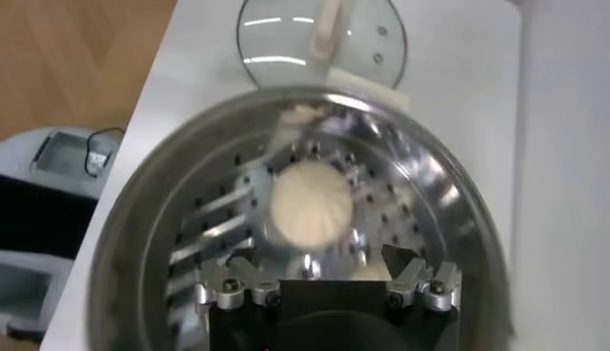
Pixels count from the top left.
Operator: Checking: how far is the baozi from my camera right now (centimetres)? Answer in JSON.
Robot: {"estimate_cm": 26.2}
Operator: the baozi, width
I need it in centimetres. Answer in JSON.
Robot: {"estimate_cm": 7.2}
